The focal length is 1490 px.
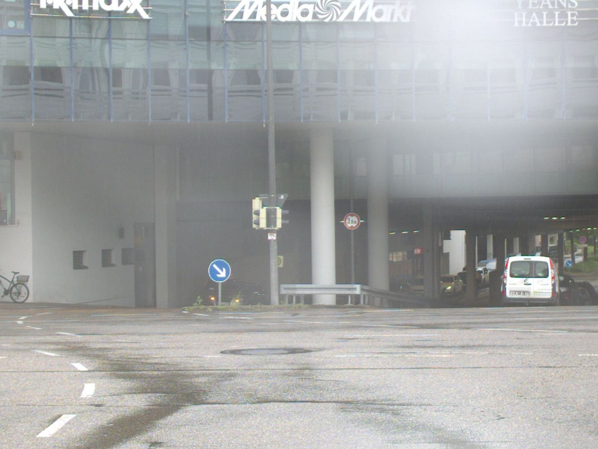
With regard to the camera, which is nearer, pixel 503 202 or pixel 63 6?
pixel 63 6

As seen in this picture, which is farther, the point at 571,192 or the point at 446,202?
the point at 446,202

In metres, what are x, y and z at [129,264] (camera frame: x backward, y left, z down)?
(-56.24, 6.42, 1.51)

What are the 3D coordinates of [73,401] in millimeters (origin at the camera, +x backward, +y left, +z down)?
(-13656, 2074, 1612)

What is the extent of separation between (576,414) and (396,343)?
915 centimetres

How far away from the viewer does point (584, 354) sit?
18.4 m

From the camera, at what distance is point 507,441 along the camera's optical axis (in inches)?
415

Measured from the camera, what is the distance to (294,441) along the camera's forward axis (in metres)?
10.6

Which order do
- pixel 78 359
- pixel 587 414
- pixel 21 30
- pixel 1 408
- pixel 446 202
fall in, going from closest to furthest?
pixel 587 414 → pixel 1 408 → pixel 78 359 → pixel 21 30 → pixel 446 202

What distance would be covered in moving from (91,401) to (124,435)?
250 cm

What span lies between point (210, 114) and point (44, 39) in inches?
221

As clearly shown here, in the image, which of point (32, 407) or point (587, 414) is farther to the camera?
point (32, 407)

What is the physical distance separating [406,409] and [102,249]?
1661 inches

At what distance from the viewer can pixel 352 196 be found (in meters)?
58.8

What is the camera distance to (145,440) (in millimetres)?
10782

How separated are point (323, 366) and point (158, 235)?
4232 centimetres

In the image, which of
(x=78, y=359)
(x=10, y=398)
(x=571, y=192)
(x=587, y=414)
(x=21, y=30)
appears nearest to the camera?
(x=587, y=414)

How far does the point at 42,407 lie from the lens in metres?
13.1

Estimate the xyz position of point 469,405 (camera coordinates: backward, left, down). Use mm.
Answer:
(-12920, -1480, 1556)

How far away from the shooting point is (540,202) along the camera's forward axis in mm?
66852

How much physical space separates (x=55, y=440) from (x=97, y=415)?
1692 millimetres

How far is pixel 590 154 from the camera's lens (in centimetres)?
5599

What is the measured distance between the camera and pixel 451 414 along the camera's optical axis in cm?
1218
